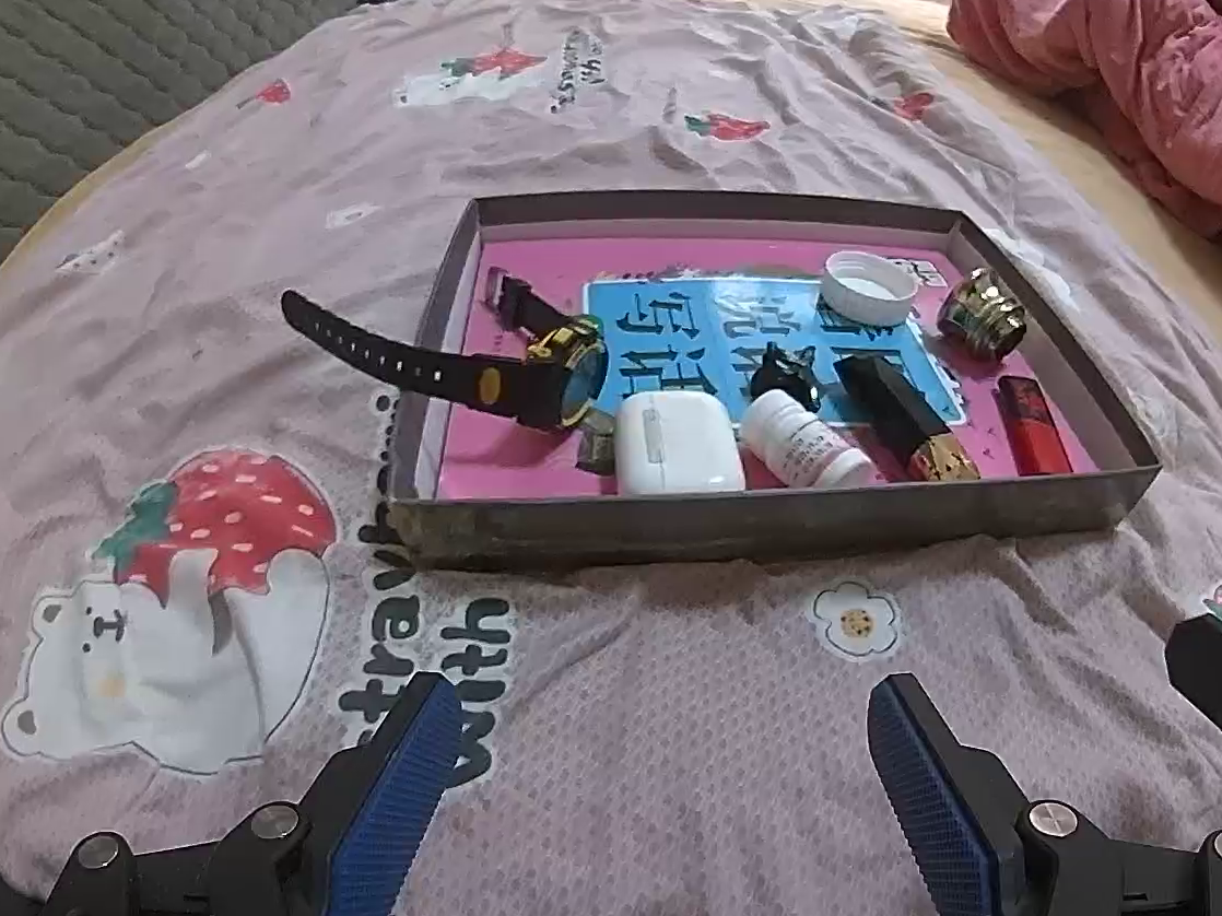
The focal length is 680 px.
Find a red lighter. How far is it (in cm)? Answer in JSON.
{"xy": [1038, 439], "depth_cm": 26.8}
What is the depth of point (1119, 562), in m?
0.244
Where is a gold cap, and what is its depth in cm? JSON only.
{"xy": [984, 314], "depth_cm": 30.2}
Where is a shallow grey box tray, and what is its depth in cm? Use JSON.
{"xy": [771, 516], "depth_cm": 22.1}
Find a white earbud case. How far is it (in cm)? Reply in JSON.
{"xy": [678, 445], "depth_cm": 23.5}
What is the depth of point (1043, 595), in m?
0.236
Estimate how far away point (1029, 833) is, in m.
0.070
